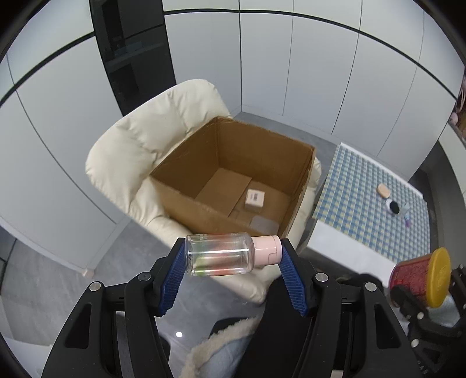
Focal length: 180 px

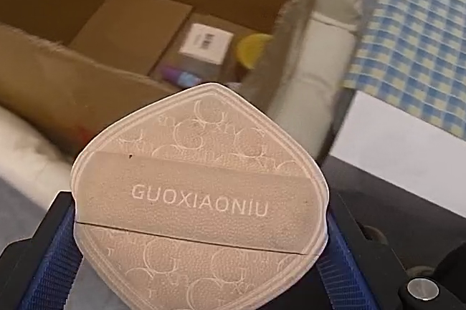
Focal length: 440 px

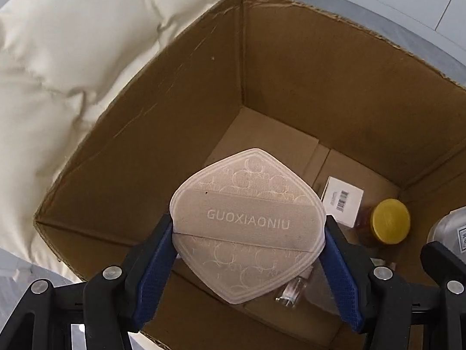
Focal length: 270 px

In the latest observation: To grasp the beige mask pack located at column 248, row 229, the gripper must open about 6.2 cm.
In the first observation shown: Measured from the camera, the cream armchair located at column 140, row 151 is 43.2 cm away.
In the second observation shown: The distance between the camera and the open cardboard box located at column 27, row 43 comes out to 32.0 cm.
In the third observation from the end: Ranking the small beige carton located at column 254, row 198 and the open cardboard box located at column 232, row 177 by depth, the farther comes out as the open cardboard box.
